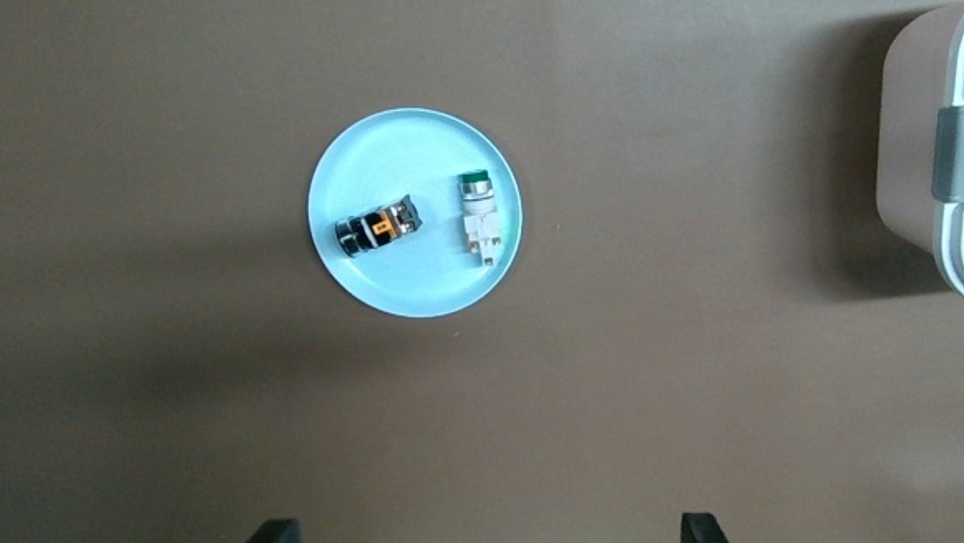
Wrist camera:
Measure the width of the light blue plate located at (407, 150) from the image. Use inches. It measures about 7.3 inches.
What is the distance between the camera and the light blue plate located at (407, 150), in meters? The camera is 0.556 meters from the light blue plate located at (407, 150).
